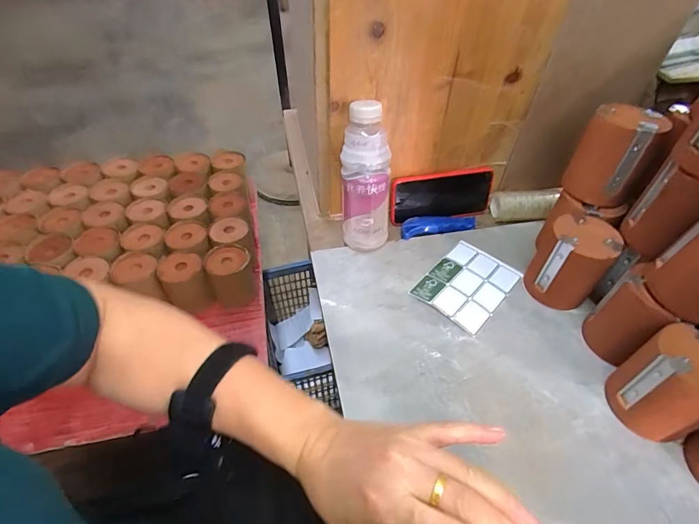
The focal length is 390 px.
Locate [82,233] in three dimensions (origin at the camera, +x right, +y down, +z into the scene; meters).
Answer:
(-0.545, -0.058, 0.797)

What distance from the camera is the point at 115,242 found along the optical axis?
2.599 ft

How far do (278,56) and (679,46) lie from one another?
1378 mm

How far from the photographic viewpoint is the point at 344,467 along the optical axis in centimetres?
26.8

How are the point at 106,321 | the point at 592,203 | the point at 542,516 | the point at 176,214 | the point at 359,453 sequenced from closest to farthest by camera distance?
the point at 359,453 < the point at 106,321 < the point at 542,516 < the point at 592,203 < the point at 176,214

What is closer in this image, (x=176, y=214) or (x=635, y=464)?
(x=635, y=464)

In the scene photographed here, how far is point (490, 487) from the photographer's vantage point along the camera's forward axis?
0.256 metres

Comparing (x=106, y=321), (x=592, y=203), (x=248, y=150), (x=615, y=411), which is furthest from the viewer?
(x=248, y=150)

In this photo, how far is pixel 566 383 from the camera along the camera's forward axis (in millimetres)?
435

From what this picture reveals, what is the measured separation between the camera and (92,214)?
2.730 ft

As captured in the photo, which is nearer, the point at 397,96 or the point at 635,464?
the point at 635,464

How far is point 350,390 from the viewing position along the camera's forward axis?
16.81 inches

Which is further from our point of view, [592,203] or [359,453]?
[592,203]

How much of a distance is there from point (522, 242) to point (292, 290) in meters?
0.732

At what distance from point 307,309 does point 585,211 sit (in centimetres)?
90.4

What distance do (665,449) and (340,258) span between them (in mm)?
419

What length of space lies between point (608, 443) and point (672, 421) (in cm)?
6.0

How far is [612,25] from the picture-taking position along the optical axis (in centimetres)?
48.8

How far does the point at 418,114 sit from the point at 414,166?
8.3 centimetres

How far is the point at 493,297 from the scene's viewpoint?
51.7 cm

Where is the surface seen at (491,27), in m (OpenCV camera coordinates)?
(0.167, -0.276, 0.459)

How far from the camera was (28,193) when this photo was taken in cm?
86.7

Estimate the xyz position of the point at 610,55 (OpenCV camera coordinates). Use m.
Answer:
(0.348, -0.275, 0.520)
